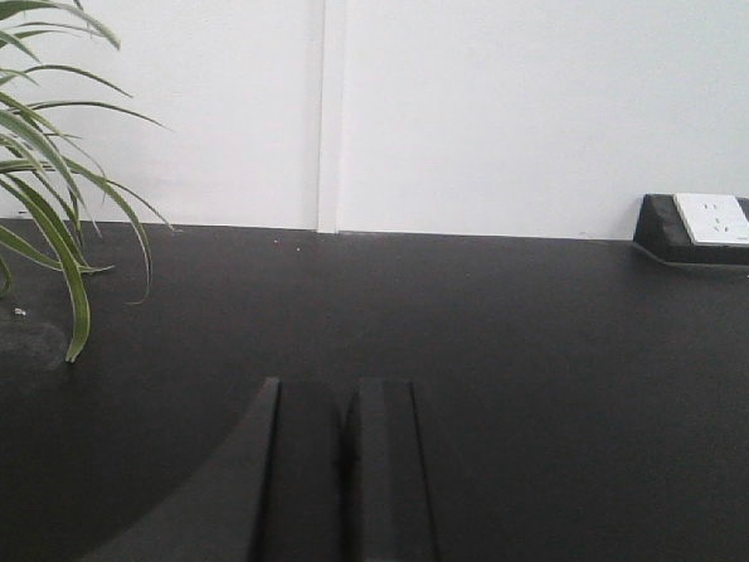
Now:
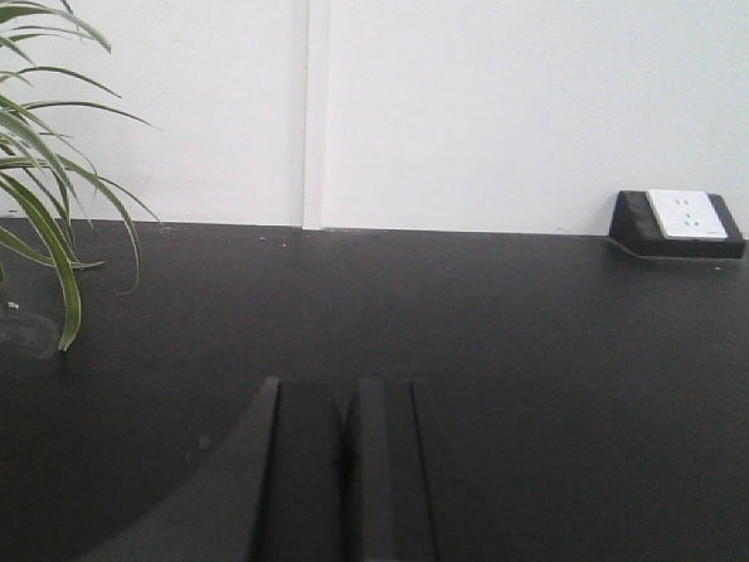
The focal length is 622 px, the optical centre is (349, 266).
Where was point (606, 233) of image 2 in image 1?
[631, 238]
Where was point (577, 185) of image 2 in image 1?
[600, 188]
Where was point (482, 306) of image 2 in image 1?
[506, 315]
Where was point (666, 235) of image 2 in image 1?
[694, 240]
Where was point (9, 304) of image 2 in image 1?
[16, 310]
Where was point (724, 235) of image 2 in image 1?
out of view
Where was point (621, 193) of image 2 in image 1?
[647, 196]
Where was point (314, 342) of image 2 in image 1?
[331, 352]
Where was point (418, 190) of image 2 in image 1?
[436, 193]
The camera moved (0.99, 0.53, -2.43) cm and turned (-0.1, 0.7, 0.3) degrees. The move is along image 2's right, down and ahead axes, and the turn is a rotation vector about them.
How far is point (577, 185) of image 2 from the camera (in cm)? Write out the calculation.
Match in image 1: (600, 188)
Lens distortion: small
With the camera's turn undone = (600, 188) rotated by (0.1, -0.7, -0.3) degrees = (591, 186)
Shift in x = 591 - 577 = 14 px
Pixels from centre = 591 - 349 = 242 px
Depth = (focal length × move right - pixels from centre × move ahead) / shift = (622 × 0.99 - 242 × (-2.43)) / 14 = (615.78 - (-588.06)) / 14 = 1203.84 / 14 = 86.0 cm
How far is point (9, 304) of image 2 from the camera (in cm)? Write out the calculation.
Match in image 1: (16, 310)
Lens distortion: small
With the camera's turn undone = (16, 310) rotated by (0.1, -0.7, -0.3) degrees = (6, 311)
Shift in y = 311 - 304 = 7 px, too small to triangulate
Depth ≈ 58.4 cm
